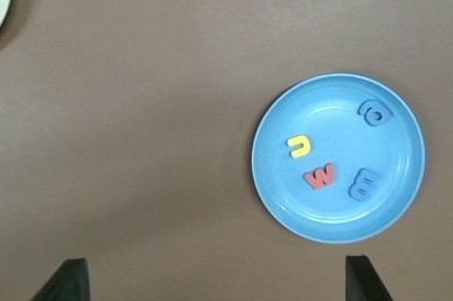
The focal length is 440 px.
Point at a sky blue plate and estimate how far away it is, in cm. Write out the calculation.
Location: (336, 190)
Opposite edges: (252, 158), (424, 158)
Size in pixels = 424 - 252 = 172 px
Real size ~ 19.7 cm
Depth = focal length * real size / size in pixels = 440 * 19.7 / 172 = 50.4 cm
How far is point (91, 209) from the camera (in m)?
0.528
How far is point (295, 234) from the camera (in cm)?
53.1
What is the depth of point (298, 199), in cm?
52.1
